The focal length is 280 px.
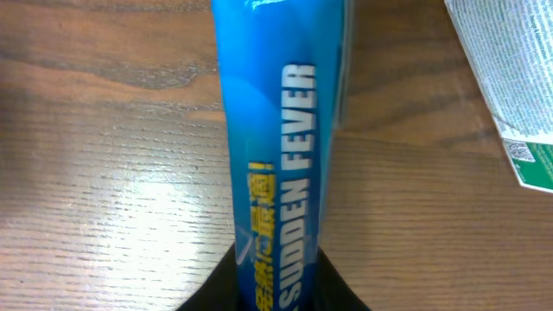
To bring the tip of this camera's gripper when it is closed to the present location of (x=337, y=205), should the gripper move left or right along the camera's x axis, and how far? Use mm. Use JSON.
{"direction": "right", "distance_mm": 38}

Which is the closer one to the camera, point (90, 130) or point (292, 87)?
point (292, 87)

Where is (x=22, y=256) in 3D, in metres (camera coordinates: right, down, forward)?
(-0.148, 0.060, 0.163)

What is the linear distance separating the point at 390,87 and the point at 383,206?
0.070 metres

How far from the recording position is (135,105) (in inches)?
5.87

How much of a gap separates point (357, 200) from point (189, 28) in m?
0.133

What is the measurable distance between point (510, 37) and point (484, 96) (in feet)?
0.133

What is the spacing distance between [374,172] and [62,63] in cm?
17.8

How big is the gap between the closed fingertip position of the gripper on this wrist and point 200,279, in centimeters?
9.9

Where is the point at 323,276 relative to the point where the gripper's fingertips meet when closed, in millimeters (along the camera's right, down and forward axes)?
(12, -5, -27)

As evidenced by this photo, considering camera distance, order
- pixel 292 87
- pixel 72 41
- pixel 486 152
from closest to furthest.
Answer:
pixel 292 87 < pixel 72 41 < pixel 486 152

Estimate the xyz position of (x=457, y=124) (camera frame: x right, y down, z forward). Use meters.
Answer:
(0.106, -0.017, 0.160)

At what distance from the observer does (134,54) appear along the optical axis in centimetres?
14.4

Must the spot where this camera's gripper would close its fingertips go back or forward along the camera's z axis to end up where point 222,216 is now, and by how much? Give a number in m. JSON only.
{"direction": "forward", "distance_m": 0.069}

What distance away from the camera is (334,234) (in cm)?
17.1

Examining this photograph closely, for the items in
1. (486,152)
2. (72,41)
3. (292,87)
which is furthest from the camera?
(486,152)

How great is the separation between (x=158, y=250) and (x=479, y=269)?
0.670 feet

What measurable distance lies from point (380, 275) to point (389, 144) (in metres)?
0.085

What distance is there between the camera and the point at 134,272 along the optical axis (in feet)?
0.554

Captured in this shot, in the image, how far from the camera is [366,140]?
15.9cm

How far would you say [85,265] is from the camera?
6.56 inches

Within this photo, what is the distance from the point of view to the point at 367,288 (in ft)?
0.589

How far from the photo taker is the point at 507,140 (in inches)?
6.09

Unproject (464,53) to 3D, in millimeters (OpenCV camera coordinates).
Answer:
(104, -55, 152)

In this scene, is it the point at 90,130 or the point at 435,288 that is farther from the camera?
the point at 435,288

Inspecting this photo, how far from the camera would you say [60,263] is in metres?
0.166

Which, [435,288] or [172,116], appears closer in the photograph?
[172,116]
